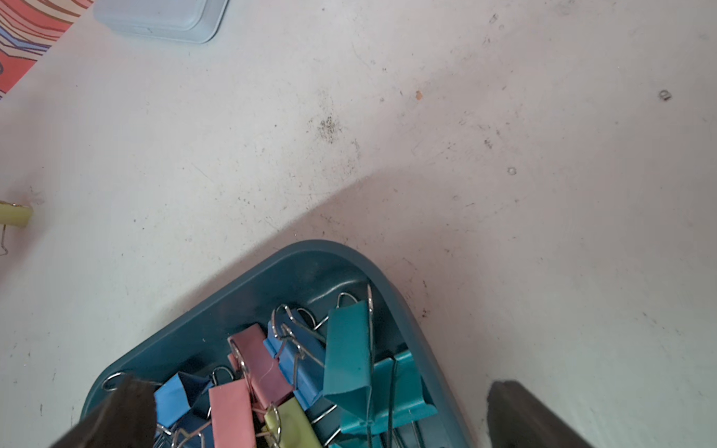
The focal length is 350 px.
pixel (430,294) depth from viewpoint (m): 0.223
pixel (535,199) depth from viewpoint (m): 0.211
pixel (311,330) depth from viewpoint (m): 0.235
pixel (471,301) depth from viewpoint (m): 0.214
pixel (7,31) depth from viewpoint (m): 0.462
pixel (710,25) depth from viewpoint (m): 0.195
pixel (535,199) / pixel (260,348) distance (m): 0.196
